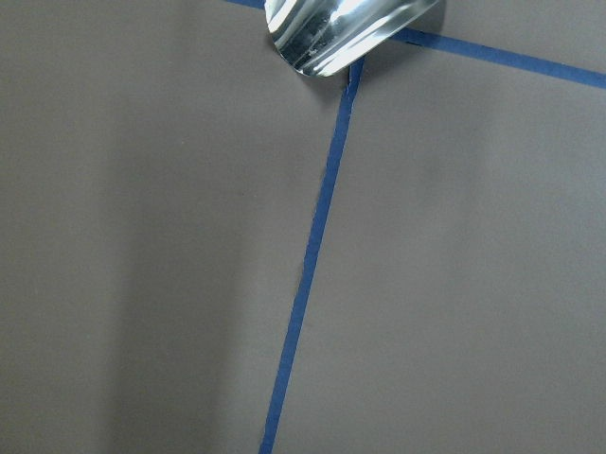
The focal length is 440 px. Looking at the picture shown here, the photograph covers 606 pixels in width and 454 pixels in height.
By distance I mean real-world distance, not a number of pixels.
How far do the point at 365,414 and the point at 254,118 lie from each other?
9.64 inches

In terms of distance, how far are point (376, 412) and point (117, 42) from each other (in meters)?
0.342

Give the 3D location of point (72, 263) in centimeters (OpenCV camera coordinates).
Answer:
(-17.8, 2.9, 33.6)

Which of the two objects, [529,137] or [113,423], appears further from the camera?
[113,423]

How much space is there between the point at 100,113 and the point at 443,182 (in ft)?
0.851

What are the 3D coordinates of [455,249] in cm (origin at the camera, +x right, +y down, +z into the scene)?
(11.5, 1.8, 33.1)

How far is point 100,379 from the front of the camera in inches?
13.57

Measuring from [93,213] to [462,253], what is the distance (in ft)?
0.923

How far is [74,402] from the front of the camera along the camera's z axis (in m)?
0.347

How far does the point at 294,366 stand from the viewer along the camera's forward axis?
342 mm

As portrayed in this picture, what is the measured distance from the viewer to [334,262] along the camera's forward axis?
333mm

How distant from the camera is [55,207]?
332 mm

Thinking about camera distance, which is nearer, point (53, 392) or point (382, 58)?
point (382, 58)

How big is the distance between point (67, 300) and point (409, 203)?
0.894 ft

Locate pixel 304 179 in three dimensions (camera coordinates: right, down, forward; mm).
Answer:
(0, -35, 327)

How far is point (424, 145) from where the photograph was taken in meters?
0.324

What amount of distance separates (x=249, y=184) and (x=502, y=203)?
0.622 ft

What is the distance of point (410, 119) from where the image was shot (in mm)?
322

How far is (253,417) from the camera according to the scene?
0.346 m

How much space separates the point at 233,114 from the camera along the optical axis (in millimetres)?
323

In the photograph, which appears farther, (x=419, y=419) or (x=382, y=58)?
(x=419, y=419)
